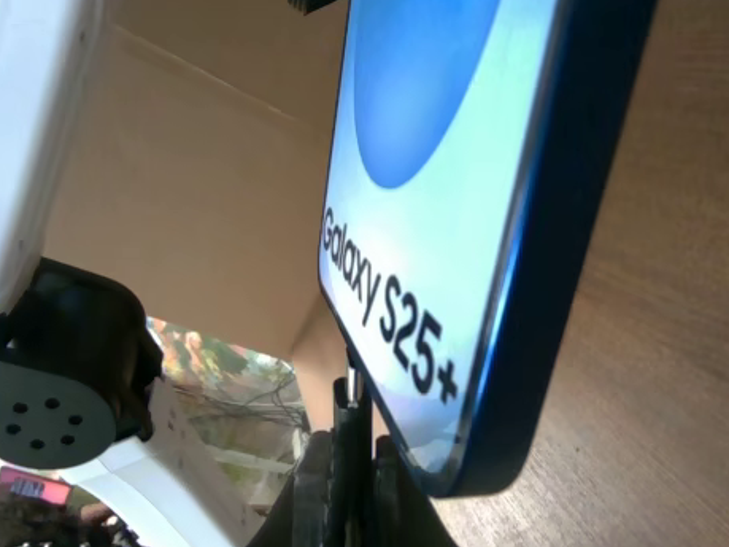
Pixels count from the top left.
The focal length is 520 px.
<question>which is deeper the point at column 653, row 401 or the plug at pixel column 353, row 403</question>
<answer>The point at column 653, row 401</answer>
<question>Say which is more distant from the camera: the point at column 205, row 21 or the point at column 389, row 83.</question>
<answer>The point at column 205, row 21</answer>
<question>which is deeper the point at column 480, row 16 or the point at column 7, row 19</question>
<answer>The point at column 7, row 19</answer>
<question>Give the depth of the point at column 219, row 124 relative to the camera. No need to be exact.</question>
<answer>80 cm</answer>
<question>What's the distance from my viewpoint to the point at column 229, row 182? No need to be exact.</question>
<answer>84 cm</answer>
